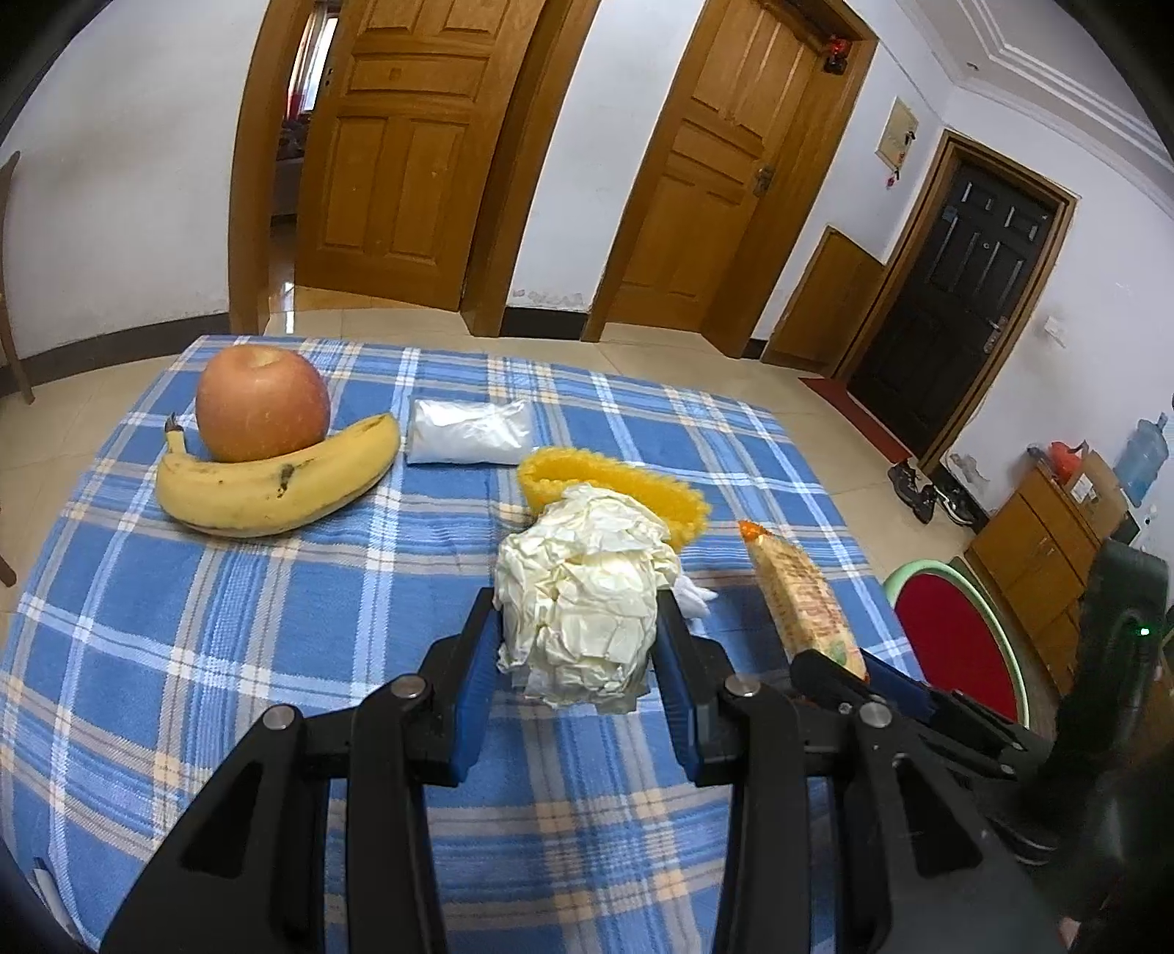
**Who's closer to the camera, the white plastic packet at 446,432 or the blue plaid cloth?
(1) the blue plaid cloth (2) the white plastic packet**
(1) the blue plaid cloth

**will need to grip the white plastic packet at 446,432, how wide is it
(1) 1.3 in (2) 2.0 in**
(1) 1.3 in

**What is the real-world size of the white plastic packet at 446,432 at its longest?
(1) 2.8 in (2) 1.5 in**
(1) 2.8 in

